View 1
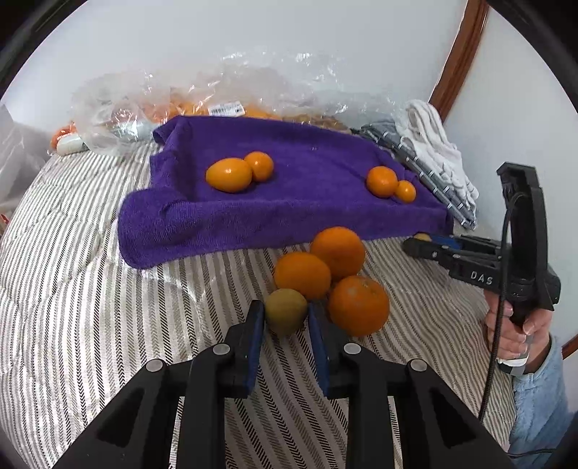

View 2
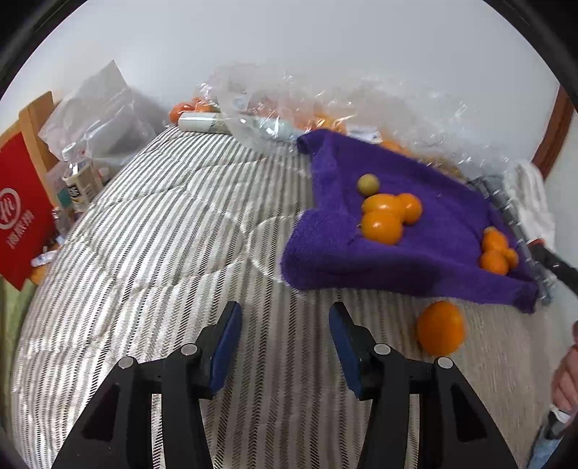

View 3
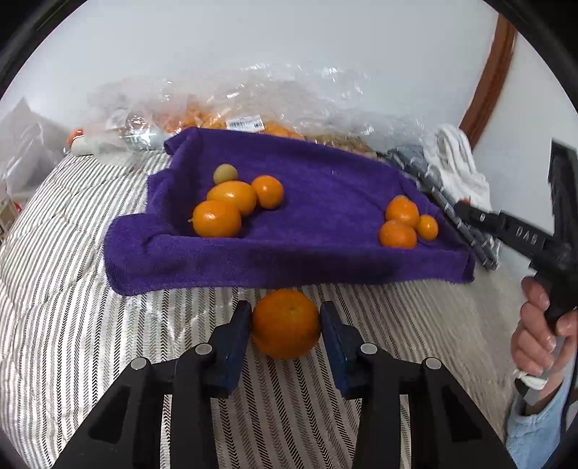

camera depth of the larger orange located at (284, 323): 10 cm
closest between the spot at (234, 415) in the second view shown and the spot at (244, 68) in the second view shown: the spot at (234, 415) in the second view shown
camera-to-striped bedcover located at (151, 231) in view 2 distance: 15 cm
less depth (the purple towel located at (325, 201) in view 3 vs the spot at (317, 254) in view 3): the spot at (317, 254) in view 3
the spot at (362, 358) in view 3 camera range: 7 cm
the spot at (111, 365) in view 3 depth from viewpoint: 9 cm
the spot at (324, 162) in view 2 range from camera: 20 cm
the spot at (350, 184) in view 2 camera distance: 23 cm
